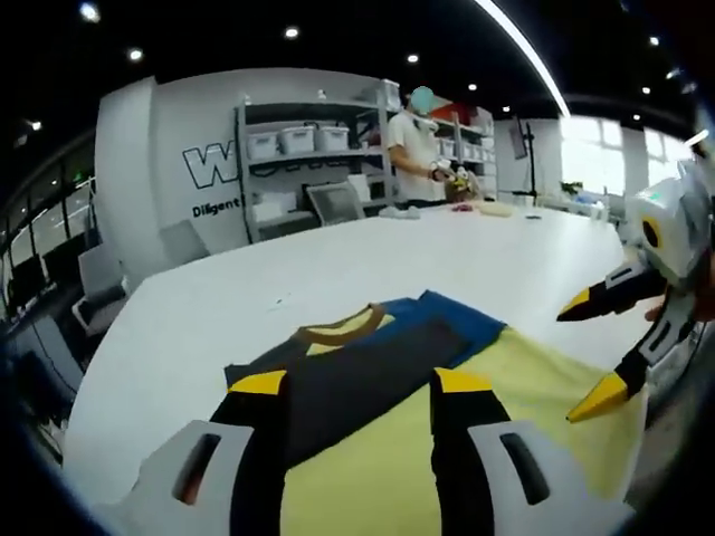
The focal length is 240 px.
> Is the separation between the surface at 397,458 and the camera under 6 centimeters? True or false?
false
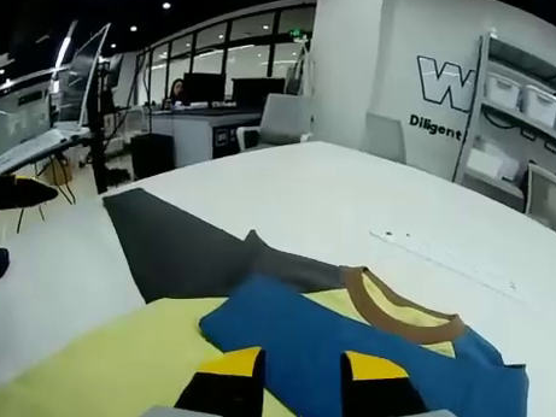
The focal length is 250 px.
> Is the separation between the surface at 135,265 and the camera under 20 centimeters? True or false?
false
